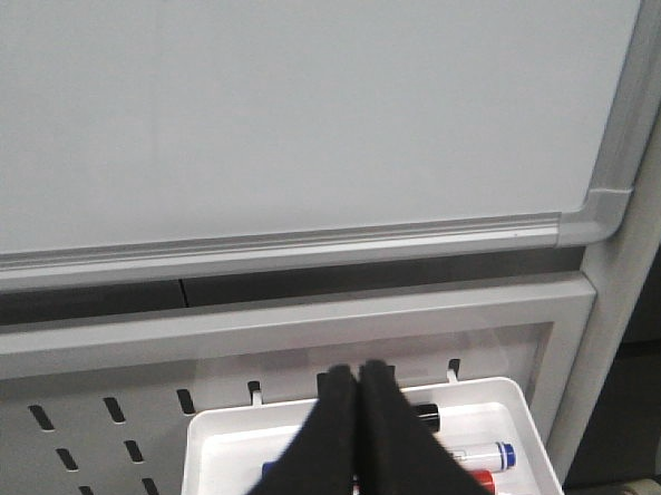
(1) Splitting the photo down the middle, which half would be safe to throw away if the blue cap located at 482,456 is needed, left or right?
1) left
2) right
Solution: 1
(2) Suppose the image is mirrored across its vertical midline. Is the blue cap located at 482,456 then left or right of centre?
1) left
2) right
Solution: 1
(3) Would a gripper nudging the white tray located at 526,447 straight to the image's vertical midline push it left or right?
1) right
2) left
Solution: 2
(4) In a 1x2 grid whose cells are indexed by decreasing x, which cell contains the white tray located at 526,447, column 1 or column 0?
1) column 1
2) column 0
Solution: 2
